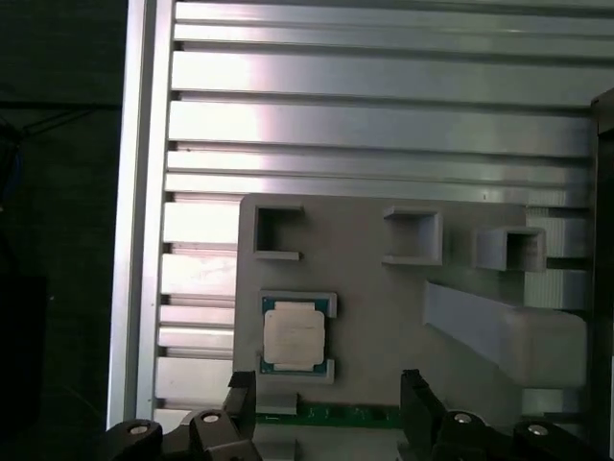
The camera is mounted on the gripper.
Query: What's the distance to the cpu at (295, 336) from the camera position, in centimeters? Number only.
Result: 27.0
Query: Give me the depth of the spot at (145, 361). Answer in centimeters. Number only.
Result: 29.1
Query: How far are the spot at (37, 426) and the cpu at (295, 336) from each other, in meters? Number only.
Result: 1.270
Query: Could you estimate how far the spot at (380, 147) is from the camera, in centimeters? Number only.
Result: 29.6
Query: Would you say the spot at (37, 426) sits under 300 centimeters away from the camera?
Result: yes
